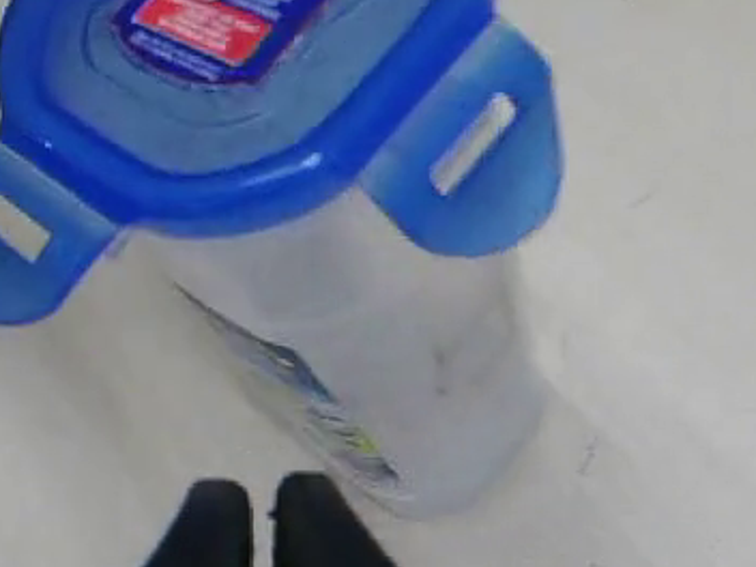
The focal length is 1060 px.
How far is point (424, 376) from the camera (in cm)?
22.5
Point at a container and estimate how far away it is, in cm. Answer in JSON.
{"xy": [260, 71], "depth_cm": 16.2}
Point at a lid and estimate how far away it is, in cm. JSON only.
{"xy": [222, 39], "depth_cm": 16.7}
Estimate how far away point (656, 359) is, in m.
0.312
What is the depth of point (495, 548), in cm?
30.0
